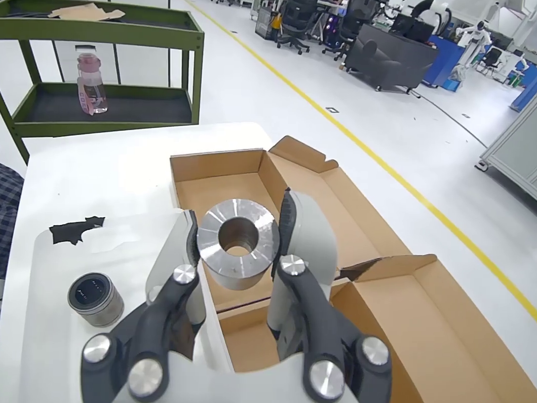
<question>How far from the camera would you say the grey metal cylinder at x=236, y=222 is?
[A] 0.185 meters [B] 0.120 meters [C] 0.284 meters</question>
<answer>B</answer>
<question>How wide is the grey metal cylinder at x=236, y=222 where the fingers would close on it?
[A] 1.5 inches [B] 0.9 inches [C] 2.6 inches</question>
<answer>A</answer>
